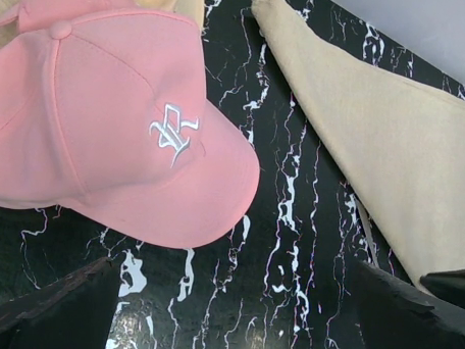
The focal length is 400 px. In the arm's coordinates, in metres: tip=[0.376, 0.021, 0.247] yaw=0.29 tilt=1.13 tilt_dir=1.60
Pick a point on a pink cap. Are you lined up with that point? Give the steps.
Pink cap: pixel (88, 117)
Spot straight below the gripper: (109, 280)
Offset right in the picture ~ -0.043 m
Offset up in the picture ~ 0.101 m
Picture right, in the arm's axes = (cos(yaw), sin(yaw)) = (cos(0.29), sin(0.29)) = (0.958, 0.286)
Picture up, in the arm's axes = (-sin(yaw), cos(yaw)) = (-0.286, 0.958)
Move = offset right * picture right + offset up * picture up = -0.043 * (0.958, 0.286) + 0.101 * (-0.286, 0.958) = (-0.070, 0.084) m
Target = tip + move = (0.376, 0.021) + (-0.070, 0.084) = (0.306, 0.105) m
Length of the move = sqrt((-0.070)**2 + 0.084**2) = 0.109 m
Lined up (within 0.02 m)? 0.109 >= 0.02, so no
